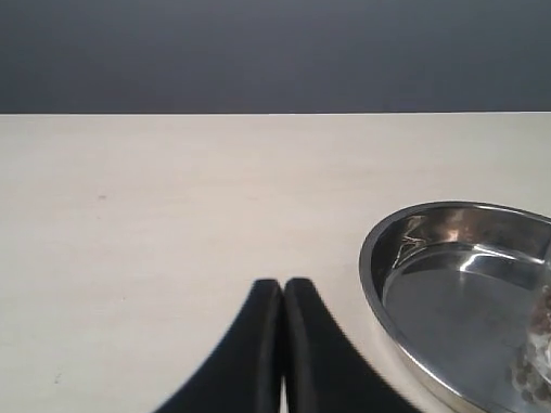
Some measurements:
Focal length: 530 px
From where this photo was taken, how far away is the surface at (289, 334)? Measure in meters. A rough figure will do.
Around 0.10 meters.
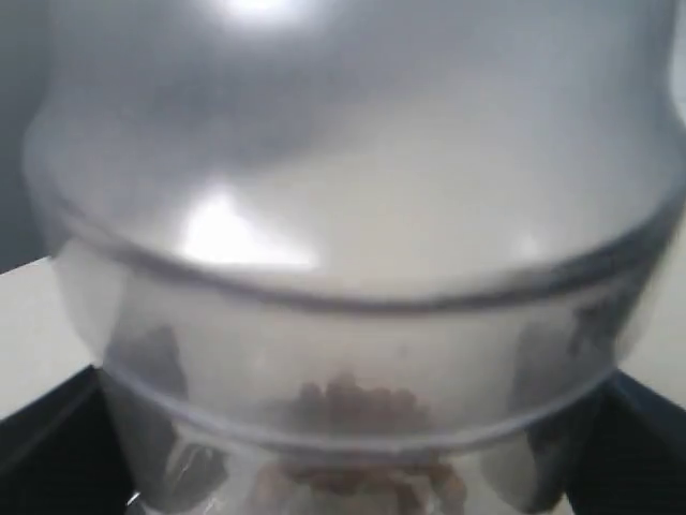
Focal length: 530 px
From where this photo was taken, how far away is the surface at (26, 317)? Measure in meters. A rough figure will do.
Around 0.42 meters.
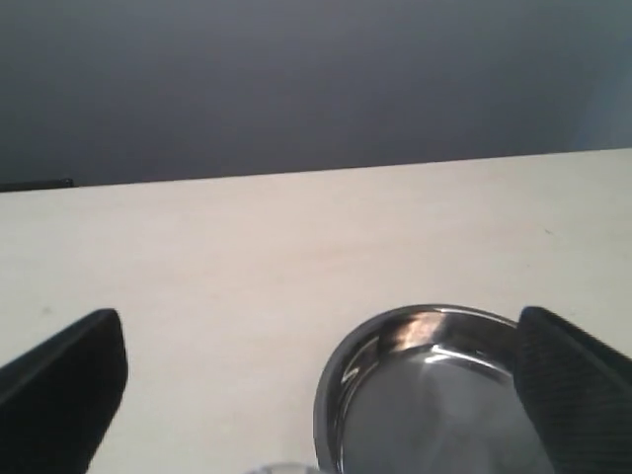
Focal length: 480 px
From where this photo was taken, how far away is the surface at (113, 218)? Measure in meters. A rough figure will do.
Around 0.53 meters.
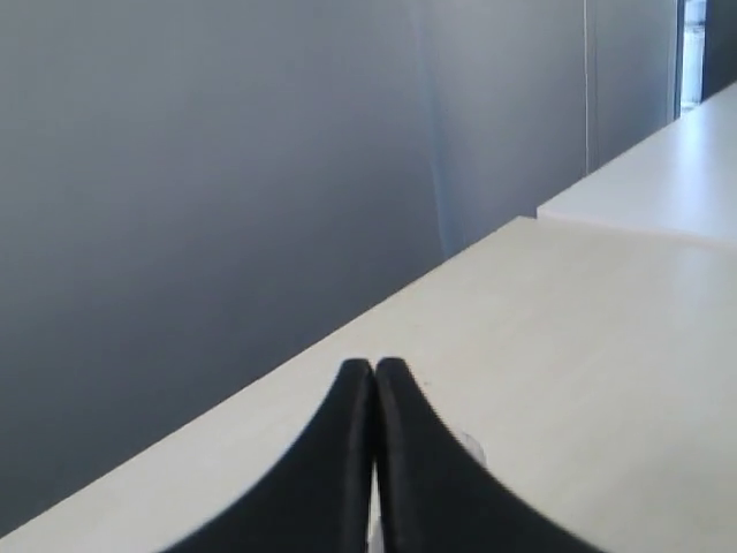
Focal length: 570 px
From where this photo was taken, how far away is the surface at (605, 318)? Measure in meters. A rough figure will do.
Around 0.70 meters.
